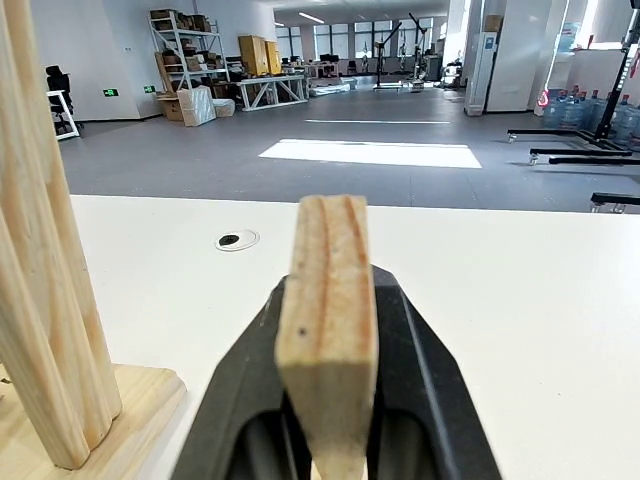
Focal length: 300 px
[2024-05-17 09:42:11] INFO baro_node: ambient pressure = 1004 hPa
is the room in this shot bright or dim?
Bright
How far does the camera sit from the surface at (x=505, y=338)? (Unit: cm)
26 cm
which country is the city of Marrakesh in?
Morocco
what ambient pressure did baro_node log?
It logged an ambient pressure of 1004 hPa.
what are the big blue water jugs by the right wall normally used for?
They normally hold drinking water for a dispenser.
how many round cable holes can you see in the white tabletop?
There is one round hole in the tabletop.
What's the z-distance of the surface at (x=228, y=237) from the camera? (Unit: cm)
43 cm
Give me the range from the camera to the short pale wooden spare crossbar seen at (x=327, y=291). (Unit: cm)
6 cm
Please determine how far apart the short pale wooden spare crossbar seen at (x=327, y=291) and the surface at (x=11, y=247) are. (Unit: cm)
13 cm
